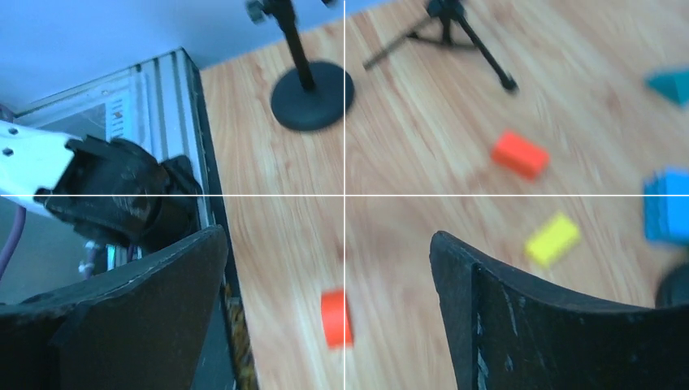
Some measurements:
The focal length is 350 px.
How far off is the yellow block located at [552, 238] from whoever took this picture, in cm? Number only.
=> 32.7
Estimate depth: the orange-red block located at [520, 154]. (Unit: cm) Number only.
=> 35.6
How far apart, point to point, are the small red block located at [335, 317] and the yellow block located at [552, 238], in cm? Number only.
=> 21.8
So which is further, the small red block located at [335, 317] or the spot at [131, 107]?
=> spot at [131, 107]
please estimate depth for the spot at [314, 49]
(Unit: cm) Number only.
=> 50.5
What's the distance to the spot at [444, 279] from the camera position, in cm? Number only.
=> 12.6
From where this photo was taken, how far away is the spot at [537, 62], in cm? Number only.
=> 43.2
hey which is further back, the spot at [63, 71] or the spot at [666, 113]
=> spot at [63, 71]
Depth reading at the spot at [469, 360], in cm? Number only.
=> 10.0
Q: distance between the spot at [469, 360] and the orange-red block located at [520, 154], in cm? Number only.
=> 30.7
